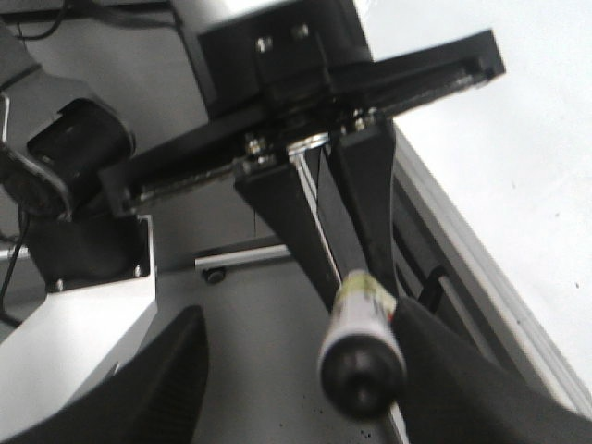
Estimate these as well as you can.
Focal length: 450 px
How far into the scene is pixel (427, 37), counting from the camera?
Approx. 49.2 centimetres.
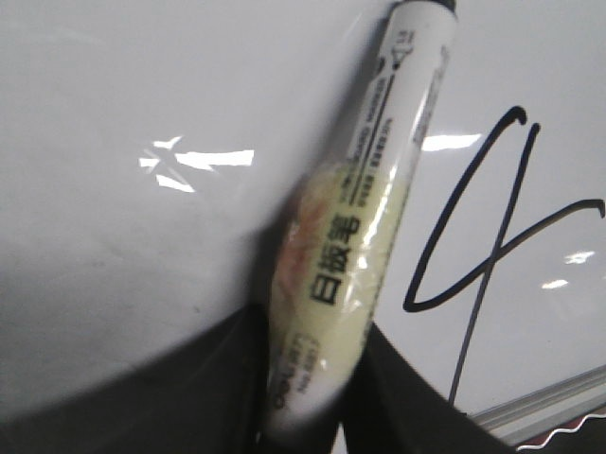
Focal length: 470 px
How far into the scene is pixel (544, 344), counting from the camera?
Approx. 18.8 centimetres.
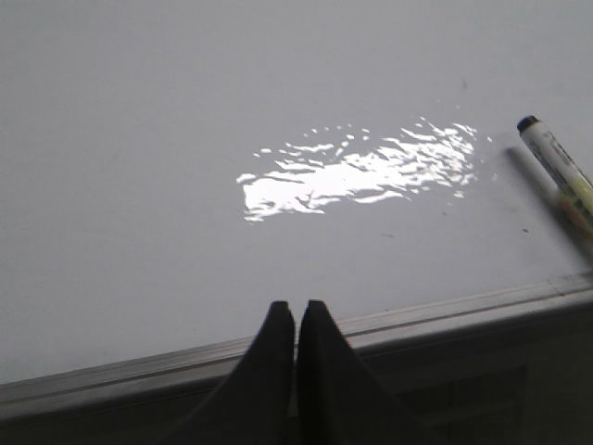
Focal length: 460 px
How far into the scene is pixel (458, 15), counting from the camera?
Approx. 37.5 centimetres.
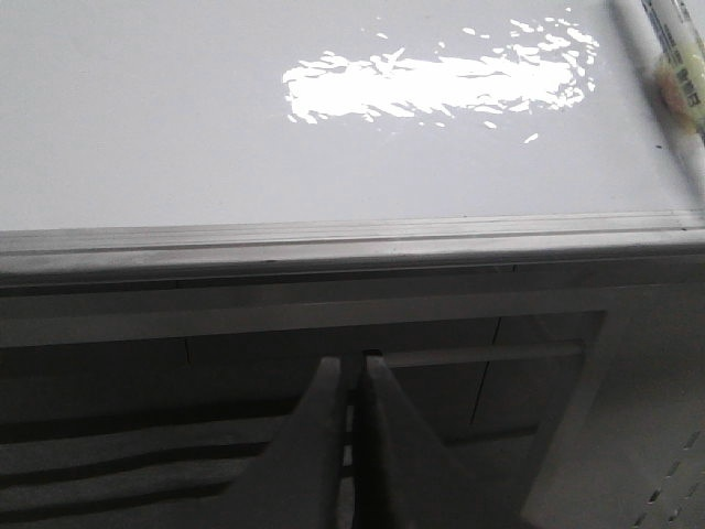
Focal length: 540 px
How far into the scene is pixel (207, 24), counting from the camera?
Approx. 25.5 centimetres.
